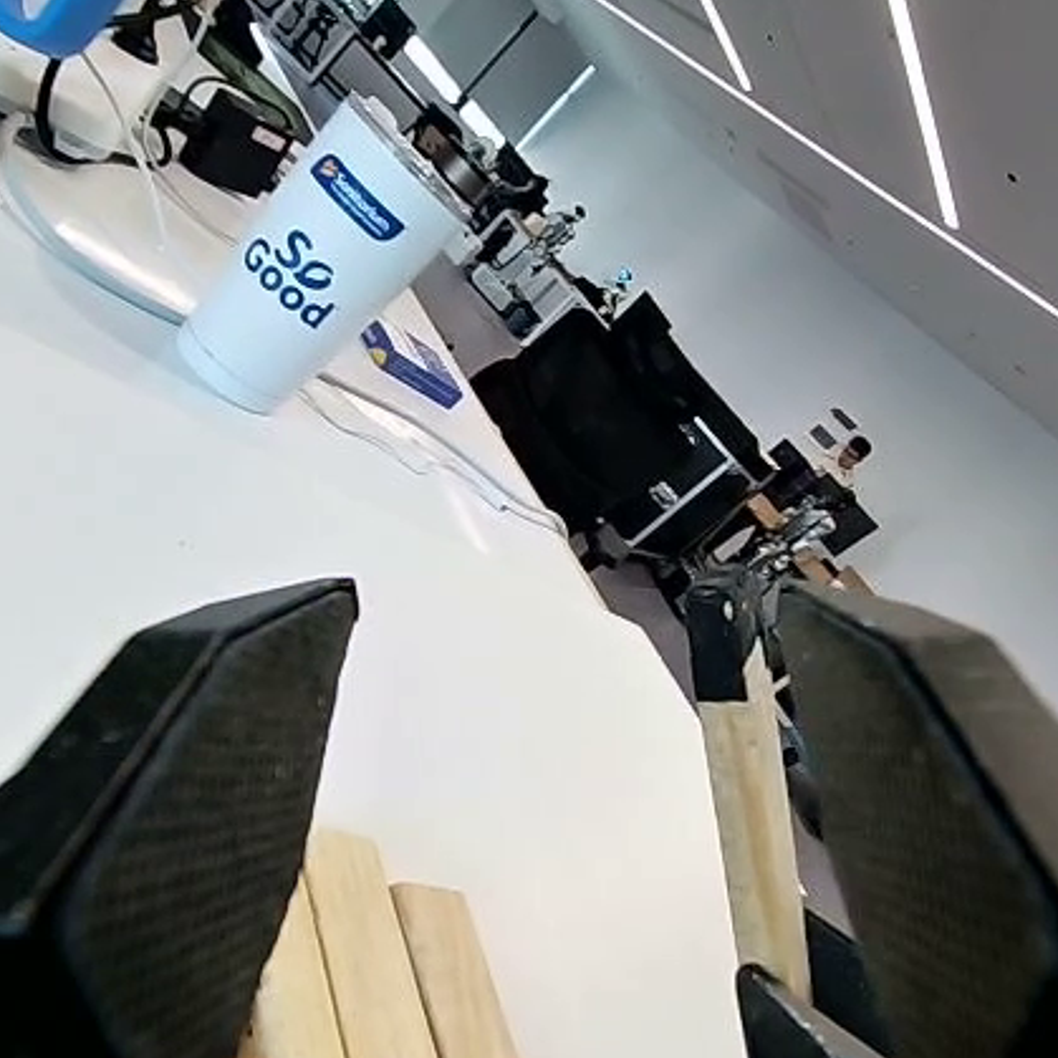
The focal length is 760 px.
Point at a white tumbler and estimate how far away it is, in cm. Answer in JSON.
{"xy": [357, 218], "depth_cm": 40.2}
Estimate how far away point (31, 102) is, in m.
0.459
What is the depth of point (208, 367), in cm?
43.6
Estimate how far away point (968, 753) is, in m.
0.058
